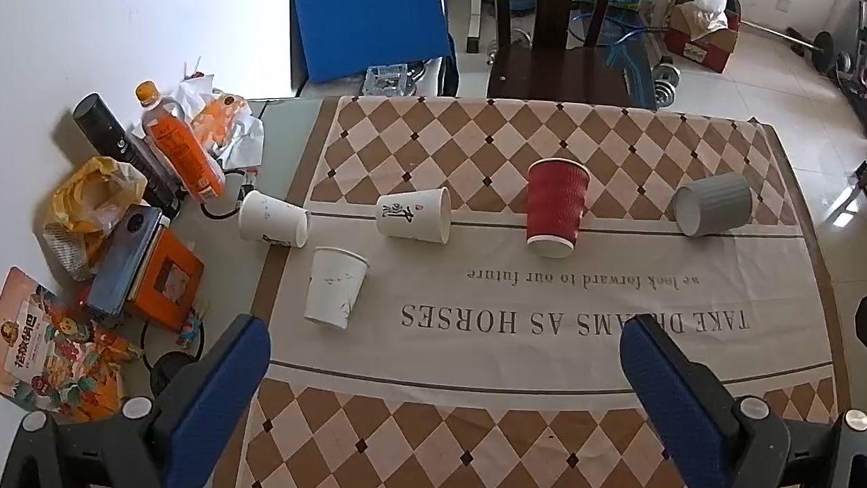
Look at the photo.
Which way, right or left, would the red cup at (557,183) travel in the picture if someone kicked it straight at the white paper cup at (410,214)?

left

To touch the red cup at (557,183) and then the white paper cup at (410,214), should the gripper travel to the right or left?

left

